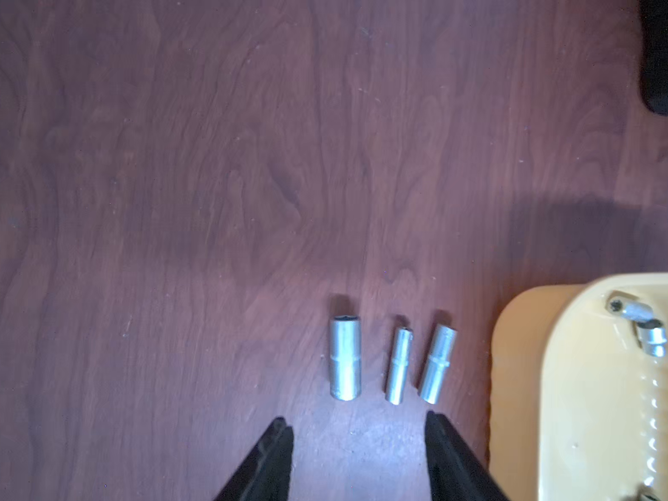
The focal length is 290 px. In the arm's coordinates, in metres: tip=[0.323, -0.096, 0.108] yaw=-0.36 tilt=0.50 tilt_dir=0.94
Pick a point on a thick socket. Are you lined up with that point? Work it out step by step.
Thick socket: pixel (346, 342)
Spot straight below the gripper: (344, 348)
Gap right in the picture ≈ 0.001 m
Gap up in the picture ≈ 0.003 m
Picture right, in the arm's axes = (cos(yaw), sin(yaw)) = (cos(-0.36), sin(-0.36)) = (0.936, -0.352)
Picture up, in the arm's axes = (-sin(yaw), cos(yaw)) = (0.352, 0.936)
Move = gap right · picture right + gap up · picture up = 0.001 · (0.936, -0.352) + 0.003 · (0.352, 0.936) = (0.002, 0.002) m
Goal = tip + move = (0.323, -0.096) + (0.002, 0.002) = (0.325, -0.094) m
Length of the move = √(0.002² + 0.002²) = 0.003 m
Lined up (within 0.02 m)? 0.003 < 0.02, so yes
